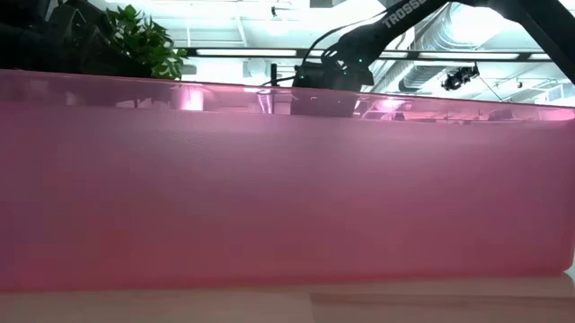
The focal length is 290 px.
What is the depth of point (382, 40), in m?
0.530
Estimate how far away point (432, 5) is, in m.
0.504
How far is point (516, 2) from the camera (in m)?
0.429
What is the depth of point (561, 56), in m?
0.414
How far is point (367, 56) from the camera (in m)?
0.545
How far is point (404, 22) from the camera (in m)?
0.514
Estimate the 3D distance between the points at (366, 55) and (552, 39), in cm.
26.1
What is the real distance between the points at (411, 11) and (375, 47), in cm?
8.0
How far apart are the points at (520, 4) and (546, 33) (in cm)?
5.6
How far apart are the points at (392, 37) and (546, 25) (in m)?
0.217
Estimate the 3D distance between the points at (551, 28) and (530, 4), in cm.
4.6
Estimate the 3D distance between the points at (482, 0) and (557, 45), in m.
0.154
